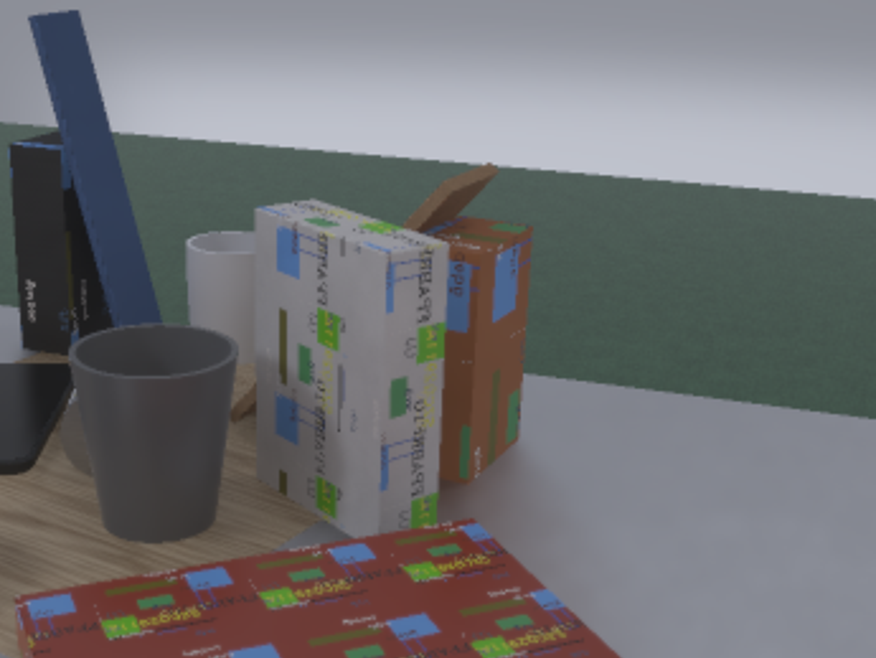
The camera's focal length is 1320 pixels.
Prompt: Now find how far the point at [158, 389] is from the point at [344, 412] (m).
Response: 0.08 m

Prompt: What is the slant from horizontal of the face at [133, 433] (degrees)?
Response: 82 degrees

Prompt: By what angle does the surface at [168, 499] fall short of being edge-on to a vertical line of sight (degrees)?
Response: 8 degrees

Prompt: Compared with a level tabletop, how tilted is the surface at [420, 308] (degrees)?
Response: 90 degrees

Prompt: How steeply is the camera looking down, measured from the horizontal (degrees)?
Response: 18 degrees

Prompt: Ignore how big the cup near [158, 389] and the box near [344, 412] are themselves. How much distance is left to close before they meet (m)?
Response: 0.02 m

